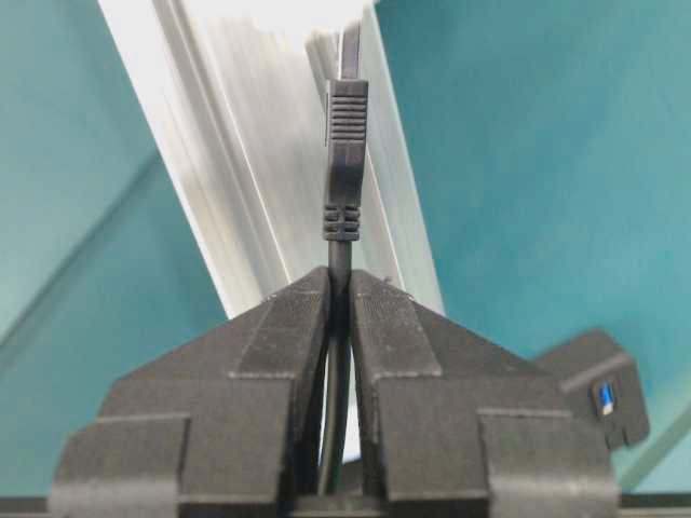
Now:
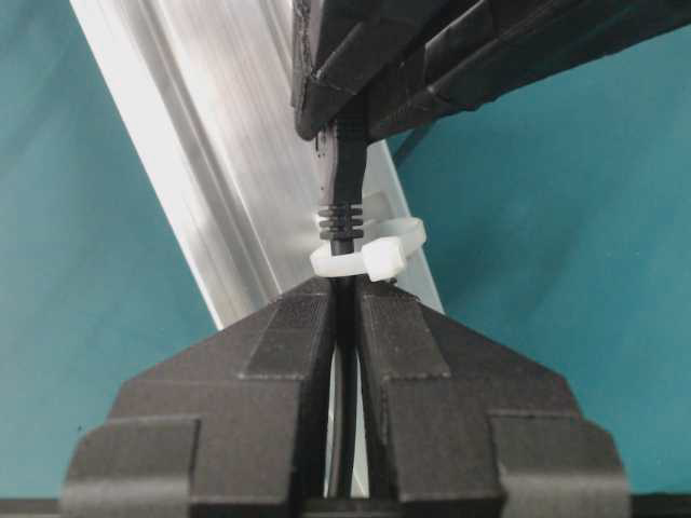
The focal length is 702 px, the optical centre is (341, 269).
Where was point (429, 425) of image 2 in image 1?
on the gripper
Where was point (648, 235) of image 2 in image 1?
[625, 51]
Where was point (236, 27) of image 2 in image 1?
out of view
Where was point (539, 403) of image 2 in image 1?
on the gripper
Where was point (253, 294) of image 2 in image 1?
[180, 62]
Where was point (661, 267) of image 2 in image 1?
[634, 89]
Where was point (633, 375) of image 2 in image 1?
[588, 205]
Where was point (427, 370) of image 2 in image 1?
on the gripper
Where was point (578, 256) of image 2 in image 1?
[548, 66]
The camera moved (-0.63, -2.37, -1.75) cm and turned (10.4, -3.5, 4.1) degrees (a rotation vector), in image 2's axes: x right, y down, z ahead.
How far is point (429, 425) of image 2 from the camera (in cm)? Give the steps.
Same point in image 1: it moves with the camera, so can't triangulate
Depth by eye ≈ 7.5 cm
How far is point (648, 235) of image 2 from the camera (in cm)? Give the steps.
Same point in image 1: (625, 51)
Lens distortion: small
Without the rotation = (625, 51) rotated by (-10.4, 3.5, -4.1) degrees = (651, 160)
Parallax in y = 160 - 235 = -75 px
Pixels from centre = 160 - 269 = -109 px
Depth = (focal length · move down - pixels from centre · move ahead) / parallax = (702 · (-2.37) - (-109) · (-1.75)) / (-75) = (-1663.74 - 190.75) / (-75) = -1854.49 / (-75) = 24.7 cm
